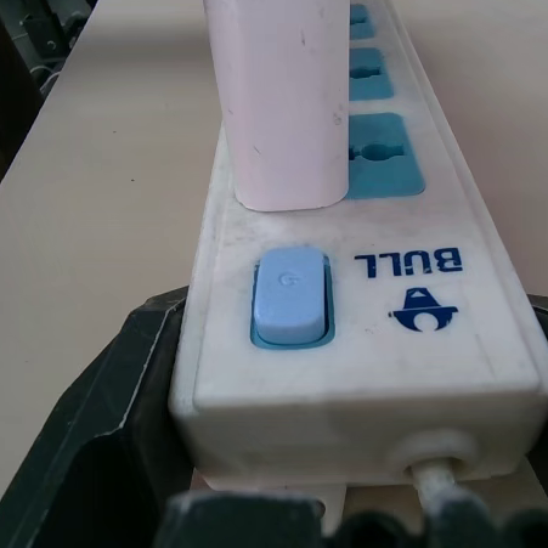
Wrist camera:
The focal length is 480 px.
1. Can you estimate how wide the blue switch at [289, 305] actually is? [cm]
1 cm
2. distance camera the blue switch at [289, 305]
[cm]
7 cm
